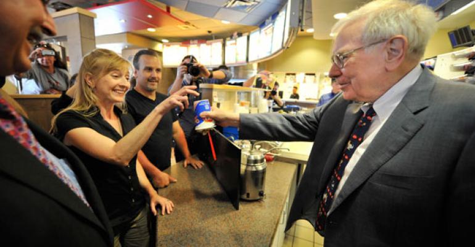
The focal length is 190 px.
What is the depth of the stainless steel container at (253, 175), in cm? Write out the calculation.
Edges: (254, 149), (253, 201)
True span ≈ 30.8 cm
Span in the image = √((254 − 253)² + (201 − 149)²) = 52 px
Depth = focal length × true span / span in the image = 190 × 30.8 / 52 = 112.5 cm
